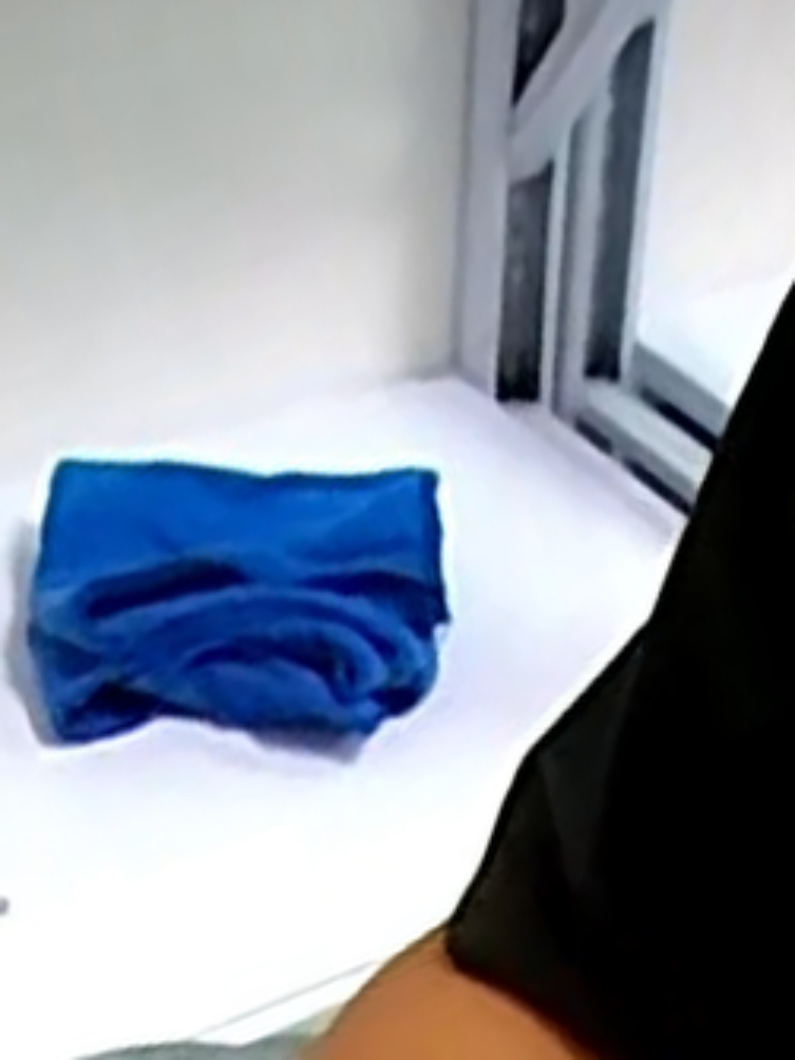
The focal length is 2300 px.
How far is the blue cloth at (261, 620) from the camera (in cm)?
99.3
